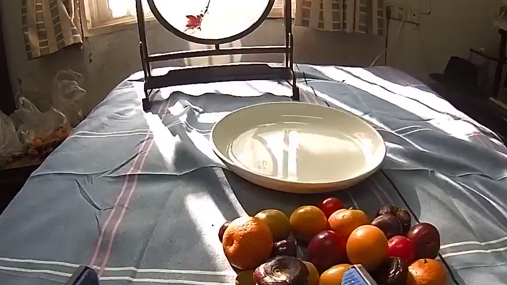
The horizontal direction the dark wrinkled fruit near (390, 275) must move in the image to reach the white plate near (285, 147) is left.
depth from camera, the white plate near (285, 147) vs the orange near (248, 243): farther
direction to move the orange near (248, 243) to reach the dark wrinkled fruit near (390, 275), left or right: right
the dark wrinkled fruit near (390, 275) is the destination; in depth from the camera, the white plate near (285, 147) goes closer
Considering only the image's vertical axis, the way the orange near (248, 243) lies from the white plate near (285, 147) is down.
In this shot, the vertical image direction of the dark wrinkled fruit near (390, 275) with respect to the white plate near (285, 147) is down.
